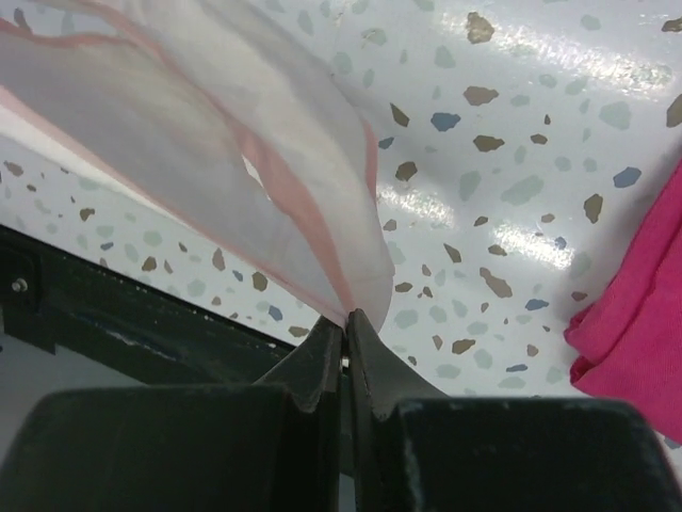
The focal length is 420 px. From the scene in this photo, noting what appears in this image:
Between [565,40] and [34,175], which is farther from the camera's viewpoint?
[34,175]

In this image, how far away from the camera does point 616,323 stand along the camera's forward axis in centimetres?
26.3

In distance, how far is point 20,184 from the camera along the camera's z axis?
38.7 cm

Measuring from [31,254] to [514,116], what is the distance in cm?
45.1

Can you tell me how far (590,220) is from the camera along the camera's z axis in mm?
279

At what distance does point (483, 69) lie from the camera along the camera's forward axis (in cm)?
26.2

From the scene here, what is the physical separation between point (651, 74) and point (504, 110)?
8.2cm

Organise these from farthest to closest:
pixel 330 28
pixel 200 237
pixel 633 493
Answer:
1. pixel 200 237
2. pixel 330 28
3. pixel 633 493

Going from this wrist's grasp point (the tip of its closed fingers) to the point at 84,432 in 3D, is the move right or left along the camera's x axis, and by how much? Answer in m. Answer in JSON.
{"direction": "left", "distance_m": 0.019}

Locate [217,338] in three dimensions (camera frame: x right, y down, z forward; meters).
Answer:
(-0.124, 0.072, 0.395)

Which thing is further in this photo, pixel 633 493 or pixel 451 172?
pixel 451 172

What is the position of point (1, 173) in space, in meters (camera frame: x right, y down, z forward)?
(-0.326, -0.083, 0.388)

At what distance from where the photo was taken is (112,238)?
1.261ft

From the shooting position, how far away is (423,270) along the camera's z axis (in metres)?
0.32

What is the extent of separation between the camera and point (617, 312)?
260 millimetres

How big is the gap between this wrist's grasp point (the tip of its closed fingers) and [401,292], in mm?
189

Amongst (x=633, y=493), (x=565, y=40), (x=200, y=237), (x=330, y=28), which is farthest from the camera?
(x=200, y=237)

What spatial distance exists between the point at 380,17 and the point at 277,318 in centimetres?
24.6

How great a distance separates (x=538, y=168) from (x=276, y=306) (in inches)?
9.17

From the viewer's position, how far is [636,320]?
0.852ft

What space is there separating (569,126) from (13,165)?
464 millimetres

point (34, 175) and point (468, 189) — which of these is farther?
point (34, 175)

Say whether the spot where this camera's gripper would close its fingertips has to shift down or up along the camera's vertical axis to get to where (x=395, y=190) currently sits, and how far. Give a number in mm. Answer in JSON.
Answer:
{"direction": "up", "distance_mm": 70}

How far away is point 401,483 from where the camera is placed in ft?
0.11

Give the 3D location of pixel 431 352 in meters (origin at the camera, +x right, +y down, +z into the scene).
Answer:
(0.067, 0.074, 0.347)

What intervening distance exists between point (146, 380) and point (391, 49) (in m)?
0.39

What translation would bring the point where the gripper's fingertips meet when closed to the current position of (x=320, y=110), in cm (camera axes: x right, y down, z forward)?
(-1.8, -12.0, 13.3)
